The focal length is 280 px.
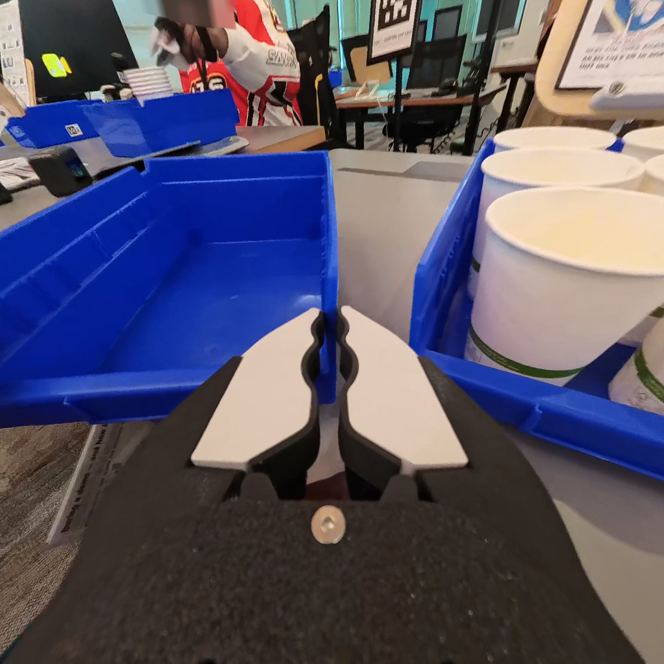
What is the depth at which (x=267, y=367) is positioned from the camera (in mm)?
89

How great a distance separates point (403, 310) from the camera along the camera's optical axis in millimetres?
266

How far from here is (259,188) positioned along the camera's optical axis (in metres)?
0.327

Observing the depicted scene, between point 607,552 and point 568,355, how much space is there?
92 mm

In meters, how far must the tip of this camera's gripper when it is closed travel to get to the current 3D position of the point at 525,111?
2.180

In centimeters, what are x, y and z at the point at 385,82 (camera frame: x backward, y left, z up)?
(-224.2, -43.3, 201.1)

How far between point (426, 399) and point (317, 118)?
4.897 ft

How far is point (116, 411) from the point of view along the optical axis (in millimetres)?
147

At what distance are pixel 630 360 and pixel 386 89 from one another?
3.159 meters

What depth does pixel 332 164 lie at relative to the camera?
662mm

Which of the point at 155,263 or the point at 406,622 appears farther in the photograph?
the point at 155,263

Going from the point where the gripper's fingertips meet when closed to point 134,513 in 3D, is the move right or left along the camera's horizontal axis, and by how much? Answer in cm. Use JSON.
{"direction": "left", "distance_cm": 3.8}

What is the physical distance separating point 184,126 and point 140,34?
184.86 inches

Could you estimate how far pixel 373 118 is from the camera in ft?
7.580

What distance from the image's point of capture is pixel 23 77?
130.7 centimetres

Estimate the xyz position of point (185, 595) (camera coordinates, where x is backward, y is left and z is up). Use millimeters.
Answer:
(-41, 22, -39)

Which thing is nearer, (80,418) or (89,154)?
(80,418)

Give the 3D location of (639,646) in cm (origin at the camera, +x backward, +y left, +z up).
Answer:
(-10.9, -12.1, -12.4)

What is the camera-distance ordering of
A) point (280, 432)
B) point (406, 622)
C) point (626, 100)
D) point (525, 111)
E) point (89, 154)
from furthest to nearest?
point (525, 111) > point (89, 154) > point (626, 100) > point (280, 432) > point (406, 622)

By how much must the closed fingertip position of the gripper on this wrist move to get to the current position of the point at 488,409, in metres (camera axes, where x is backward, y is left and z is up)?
(-0.007, -0.085, -0.052)

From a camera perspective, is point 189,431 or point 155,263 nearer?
point 189,431

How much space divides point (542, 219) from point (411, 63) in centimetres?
340.4

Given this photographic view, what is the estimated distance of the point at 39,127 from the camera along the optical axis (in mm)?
920

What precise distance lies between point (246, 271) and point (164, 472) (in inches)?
10.90

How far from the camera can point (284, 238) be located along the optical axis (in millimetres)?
364

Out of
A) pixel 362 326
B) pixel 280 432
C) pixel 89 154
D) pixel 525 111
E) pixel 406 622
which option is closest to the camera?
pixel 406 622

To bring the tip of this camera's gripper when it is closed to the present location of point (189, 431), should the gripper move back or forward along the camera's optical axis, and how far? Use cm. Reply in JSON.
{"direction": "back", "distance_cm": 7.4}
